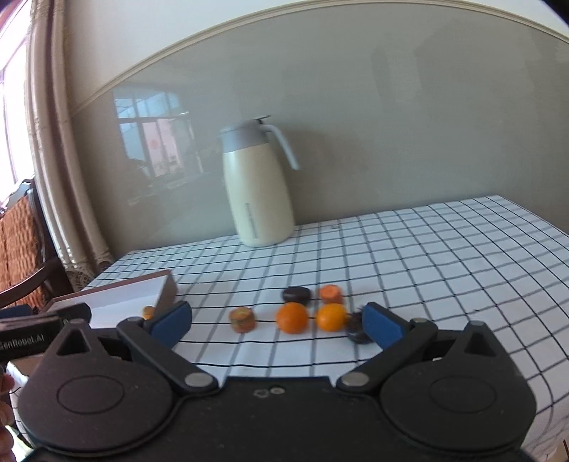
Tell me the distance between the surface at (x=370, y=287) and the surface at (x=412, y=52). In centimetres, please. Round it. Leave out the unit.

56

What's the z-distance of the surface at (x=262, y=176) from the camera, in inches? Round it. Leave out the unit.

21

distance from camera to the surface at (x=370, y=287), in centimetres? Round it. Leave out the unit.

35

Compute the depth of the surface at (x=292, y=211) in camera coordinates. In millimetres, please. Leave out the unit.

592

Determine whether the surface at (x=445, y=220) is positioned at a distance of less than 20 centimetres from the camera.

No

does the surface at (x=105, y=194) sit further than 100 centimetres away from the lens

No

